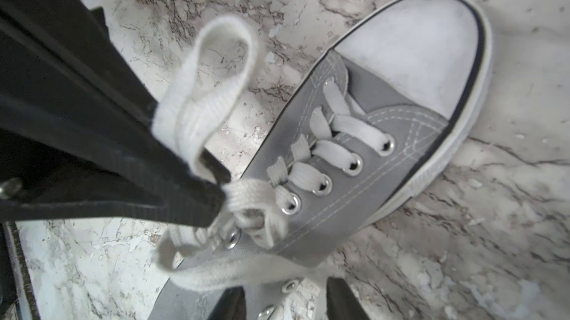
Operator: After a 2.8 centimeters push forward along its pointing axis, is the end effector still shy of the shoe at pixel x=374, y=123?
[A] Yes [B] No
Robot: A
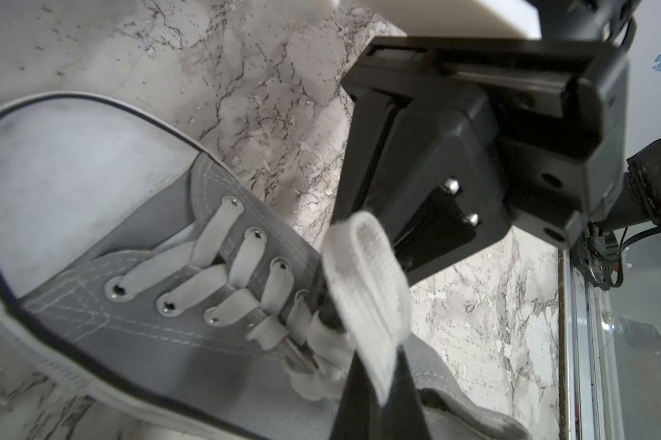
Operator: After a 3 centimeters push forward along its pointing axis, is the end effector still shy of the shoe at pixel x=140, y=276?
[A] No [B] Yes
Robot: A
